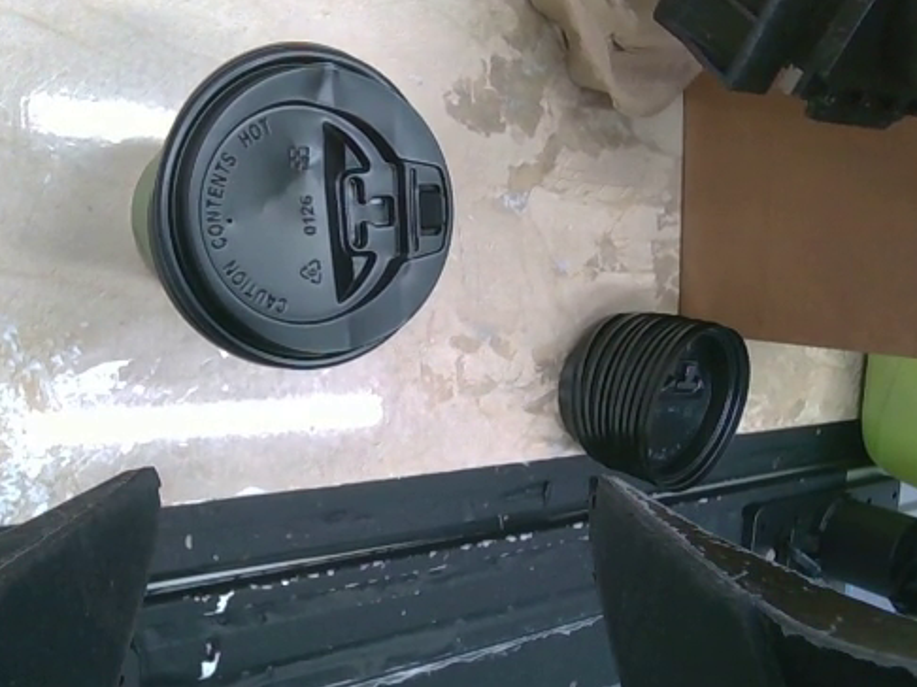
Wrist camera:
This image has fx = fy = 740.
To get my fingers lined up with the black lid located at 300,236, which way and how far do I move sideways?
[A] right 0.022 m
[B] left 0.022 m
B
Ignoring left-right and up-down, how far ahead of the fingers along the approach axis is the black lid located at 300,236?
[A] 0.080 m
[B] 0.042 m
A
